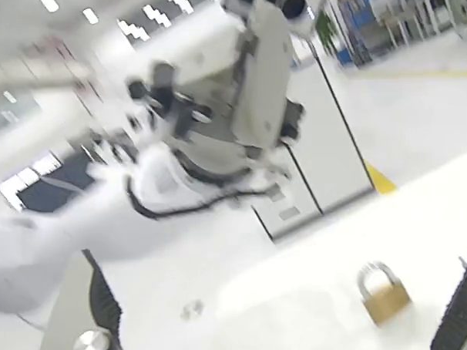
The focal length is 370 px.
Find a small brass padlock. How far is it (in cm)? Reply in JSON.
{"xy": [388, 300], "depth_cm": 37.6}
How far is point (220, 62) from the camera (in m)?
0.203
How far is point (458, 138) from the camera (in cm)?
248.8
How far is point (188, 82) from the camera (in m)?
0.200
